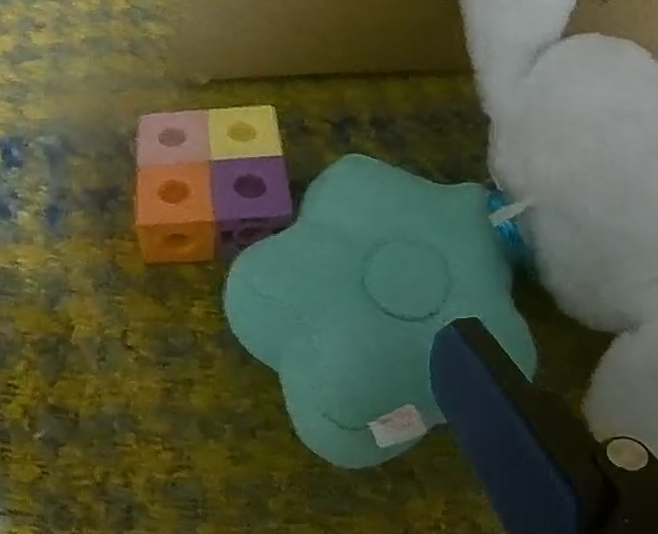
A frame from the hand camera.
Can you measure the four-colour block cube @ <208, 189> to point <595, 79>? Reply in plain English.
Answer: My estimate is 10.3 centimeters.
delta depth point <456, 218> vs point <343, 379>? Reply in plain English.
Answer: by 2.3 centimeters
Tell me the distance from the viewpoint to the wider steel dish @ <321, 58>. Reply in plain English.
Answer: No wider steel dish in view, so I can't say.
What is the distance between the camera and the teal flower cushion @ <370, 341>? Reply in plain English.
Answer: Maybe 13.6 centimeters.
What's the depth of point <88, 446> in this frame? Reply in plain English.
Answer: Its depth is about 13.7 centimeters.
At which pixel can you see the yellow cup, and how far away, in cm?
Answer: I don't see a yellow cup.
